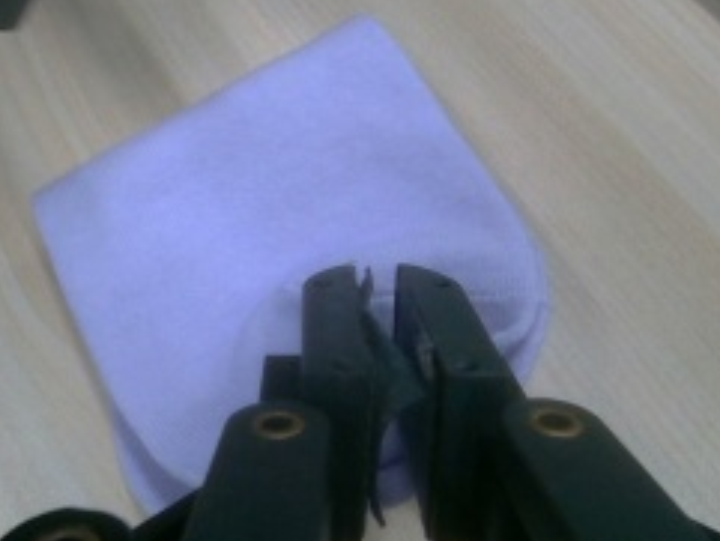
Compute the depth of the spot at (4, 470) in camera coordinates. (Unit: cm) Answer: 13.4 cm
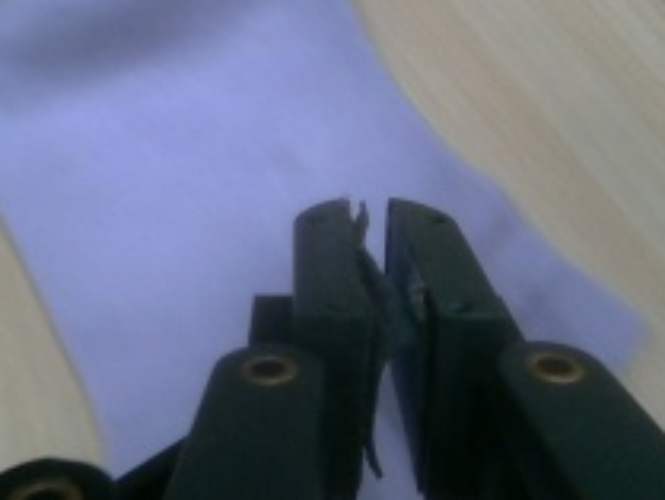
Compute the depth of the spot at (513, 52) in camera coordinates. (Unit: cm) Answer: 15.3 cm
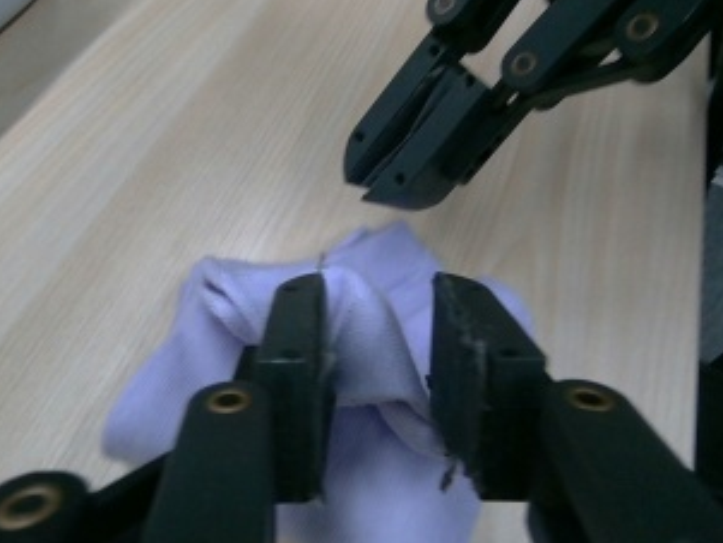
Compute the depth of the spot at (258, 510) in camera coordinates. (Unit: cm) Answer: 5.1 cm
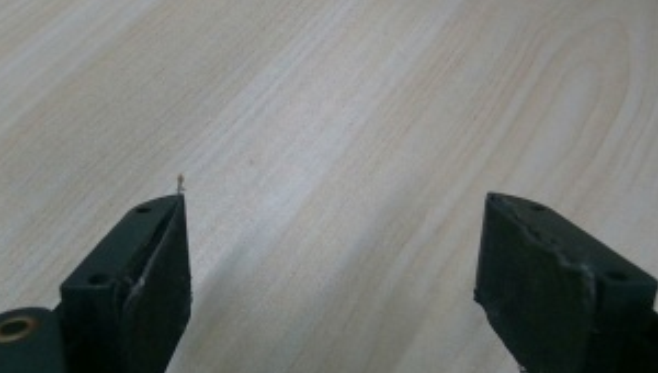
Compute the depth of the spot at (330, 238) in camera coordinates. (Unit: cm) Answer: 12.7 cm
